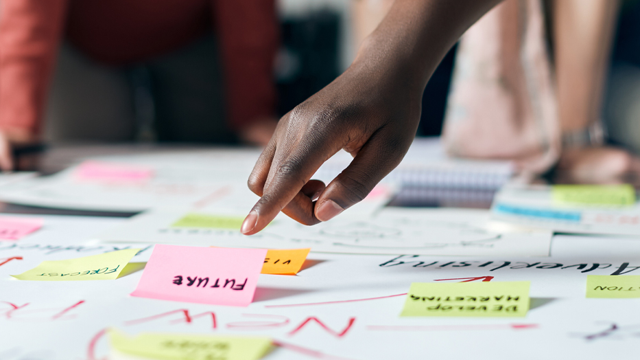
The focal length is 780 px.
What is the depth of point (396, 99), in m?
0.502
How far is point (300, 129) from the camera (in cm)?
48.5
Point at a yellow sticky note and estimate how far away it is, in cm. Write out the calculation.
Pixel: (195, 348)
Opposite edges: (112, 344), (267, 352)
Size in pixels = sqrt((267 - 112)**2 + (352 - 344)**2) = 155 px
Actual size ~ 7.6 cm
Distance from the camera = focal length * actual size / size in pixels = 780 * 7.6 / 155 = 38.2 cm
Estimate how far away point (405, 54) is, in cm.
51.3
